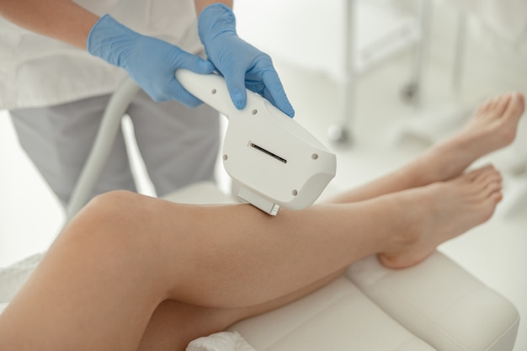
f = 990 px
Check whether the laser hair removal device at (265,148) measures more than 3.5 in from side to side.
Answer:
yes
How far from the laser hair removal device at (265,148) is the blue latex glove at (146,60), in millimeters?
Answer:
253 mm
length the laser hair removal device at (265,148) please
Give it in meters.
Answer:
0.240 m
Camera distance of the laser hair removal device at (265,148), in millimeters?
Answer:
1276 mm
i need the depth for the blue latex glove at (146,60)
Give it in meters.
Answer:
1.411 m
